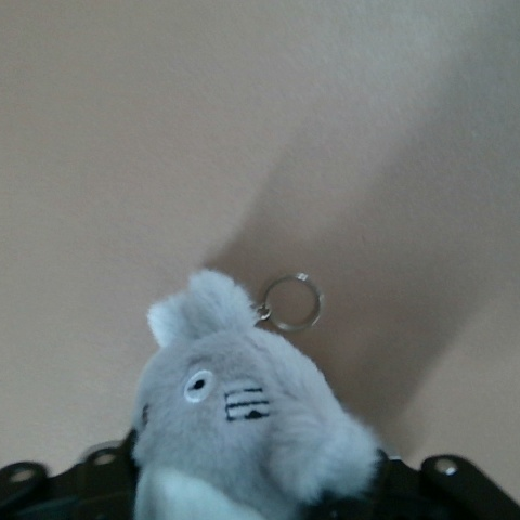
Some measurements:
Q: What's the depth of the plush toy at pixel (x=245, y=436) in this frame (millimeters)? Roughly is fine. Tell me briefly.
A: Close to 106 millimeters.
Q: How far left/right must the TCP travel to sit in line with the plush toy at pixel (x=245, y=436) (millimeters)? Roughly is fine. Tell me briefly.
A: Around 4 millimeters to the right.
